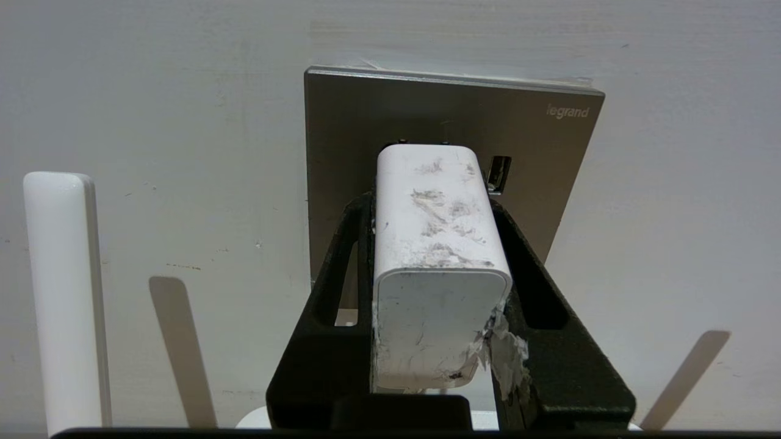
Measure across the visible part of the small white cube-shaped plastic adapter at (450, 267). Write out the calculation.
True size: about 3.0 cm
Edges: (374, 267), (508, 268)
Apparent size = sqrt((508 - 374)^2 + (268 - 267)^2) = 134 px
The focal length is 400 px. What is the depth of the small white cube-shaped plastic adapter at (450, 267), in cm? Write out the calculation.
Depth = focal length * true size / apparent size = 400 * 3.0 / 134 = 9.0 cm
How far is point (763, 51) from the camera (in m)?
0.123
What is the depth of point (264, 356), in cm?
19.3
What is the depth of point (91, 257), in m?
0.103
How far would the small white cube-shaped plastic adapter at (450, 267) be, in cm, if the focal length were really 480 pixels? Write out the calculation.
Depth = focal length * true size / apparent size = 480 * 3.0 / 134 = 10.7 cm
